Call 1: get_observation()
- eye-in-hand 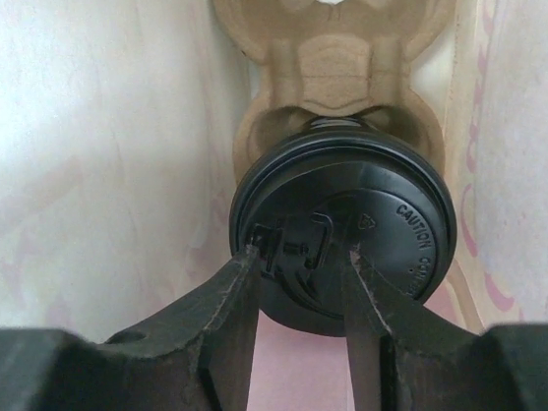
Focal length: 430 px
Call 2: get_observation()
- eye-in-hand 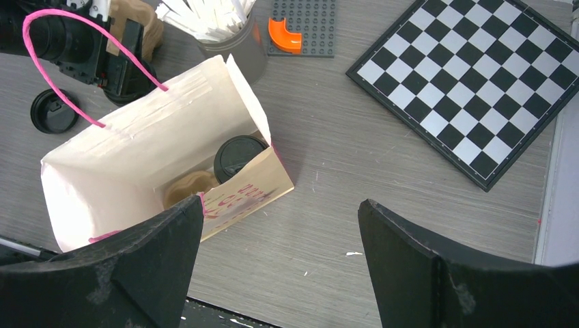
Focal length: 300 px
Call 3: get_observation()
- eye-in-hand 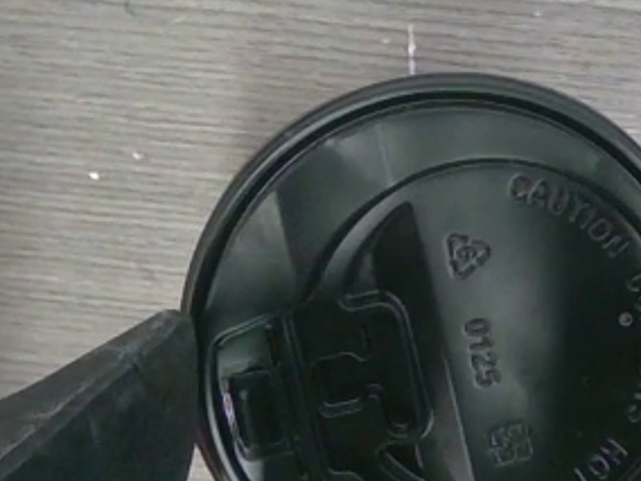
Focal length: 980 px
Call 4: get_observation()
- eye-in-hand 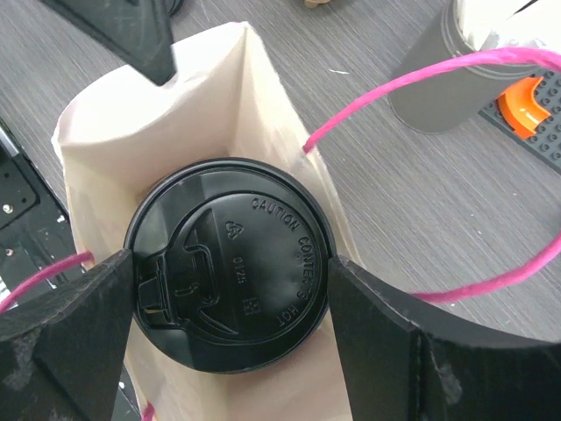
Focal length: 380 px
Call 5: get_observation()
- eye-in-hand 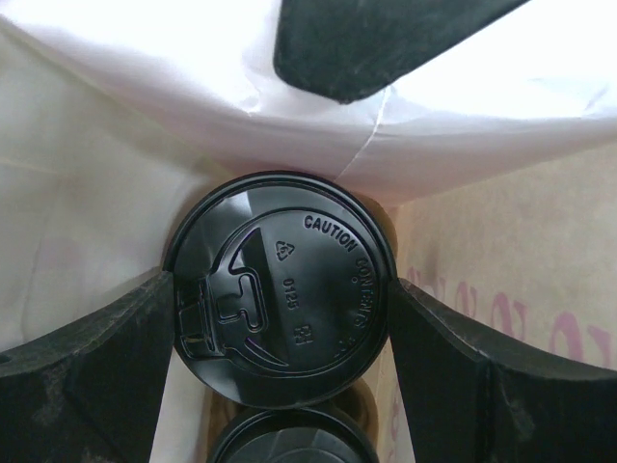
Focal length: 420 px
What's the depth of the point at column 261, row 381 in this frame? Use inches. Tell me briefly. Estimated at 5.6 inches.
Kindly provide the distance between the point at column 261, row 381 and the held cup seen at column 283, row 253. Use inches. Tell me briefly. Straight line: 1.8 inches.
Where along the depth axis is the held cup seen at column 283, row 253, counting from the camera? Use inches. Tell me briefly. 5.7 inches, roughly.
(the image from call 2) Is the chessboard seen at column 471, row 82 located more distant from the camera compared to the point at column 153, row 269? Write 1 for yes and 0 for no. 1
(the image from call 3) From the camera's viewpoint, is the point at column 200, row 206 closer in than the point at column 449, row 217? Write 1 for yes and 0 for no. 0
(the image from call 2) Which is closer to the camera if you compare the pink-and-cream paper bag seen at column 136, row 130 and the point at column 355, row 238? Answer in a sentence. That's the pink-and-cream paper bag seen at column 136, row 130.
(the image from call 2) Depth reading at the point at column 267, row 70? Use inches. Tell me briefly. Around 22.6 inches.
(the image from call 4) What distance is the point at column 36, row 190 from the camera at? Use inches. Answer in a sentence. The camera is 17.1 inches from the point at column 36, row 190.
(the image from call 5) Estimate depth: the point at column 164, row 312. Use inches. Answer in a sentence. It's 5.0 inches away.
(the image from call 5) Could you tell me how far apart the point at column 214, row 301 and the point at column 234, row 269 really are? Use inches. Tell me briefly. About 0.5 inches, straight-line.
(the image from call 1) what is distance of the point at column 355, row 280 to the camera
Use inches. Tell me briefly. Maybe 4.4 inches.
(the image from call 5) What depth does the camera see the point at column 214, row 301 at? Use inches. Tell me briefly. Approximately 5.5 inches.
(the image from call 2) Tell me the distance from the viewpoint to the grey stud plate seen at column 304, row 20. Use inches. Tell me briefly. Approximately 22.6 inches.
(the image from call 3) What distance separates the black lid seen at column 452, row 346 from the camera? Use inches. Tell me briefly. Approximately 5.6 inches.
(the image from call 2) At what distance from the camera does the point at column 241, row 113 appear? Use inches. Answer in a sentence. That's 16.5 inches.
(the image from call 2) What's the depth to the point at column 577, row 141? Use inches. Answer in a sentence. The point at column 577, row 141 sits about 19.5 inches away.
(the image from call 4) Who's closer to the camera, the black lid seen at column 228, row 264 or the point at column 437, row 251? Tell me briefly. The black lid seen at column 228, row 264, it seems.
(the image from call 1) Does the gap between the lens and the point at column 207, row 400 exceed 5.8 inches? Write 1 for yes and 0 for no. 0
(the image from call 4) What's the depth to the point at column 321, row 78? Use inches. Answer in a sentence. The camera is 19.1 inches from the point at column 321, row 78.
